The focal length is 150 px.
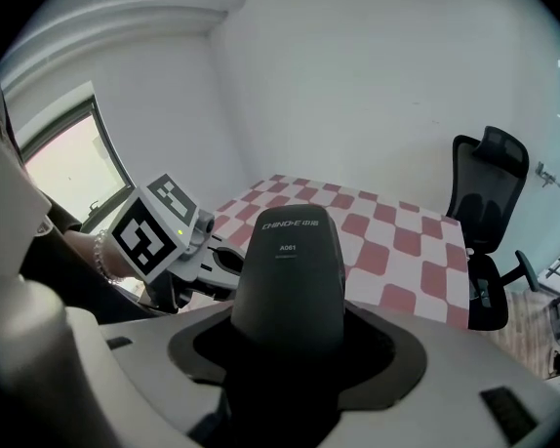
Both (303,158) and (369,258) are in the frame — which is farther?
(303,158)

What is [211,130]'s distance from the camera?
1.196m

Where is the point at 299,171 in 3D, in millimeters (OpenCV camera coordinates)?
(159, -455, 1220)

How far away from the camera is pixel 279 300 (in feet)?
0.225

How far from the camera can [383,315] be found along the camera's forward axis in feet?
0.201

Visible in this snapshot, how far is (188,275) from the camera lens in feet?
0.401

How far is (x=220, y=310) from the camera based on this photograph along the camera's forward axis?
0.080 metres

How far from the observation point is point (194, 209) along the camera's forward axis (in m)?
0.150

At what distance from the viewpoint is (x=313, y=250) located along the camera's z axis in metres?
0.084

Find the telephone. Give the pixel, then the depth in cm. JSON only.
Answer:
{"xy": [288, 270], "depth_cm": 7.8}

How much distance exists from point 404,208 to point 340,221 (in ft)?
0.723

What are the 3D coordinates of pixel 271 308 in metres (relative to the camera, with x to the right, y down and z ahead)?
(-0.005, 0.042, 0.067)

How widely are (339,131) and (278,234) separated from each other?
1022 millimetres

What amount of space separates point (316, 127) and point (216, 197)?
1148 millimetres

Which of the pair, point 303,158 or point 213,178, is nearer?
point 303,158

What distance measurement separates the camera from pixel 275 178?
67.8cm

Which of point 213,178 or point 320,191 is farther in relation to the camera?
point 213,178

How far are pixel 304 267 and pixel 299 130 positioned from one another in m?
1.161
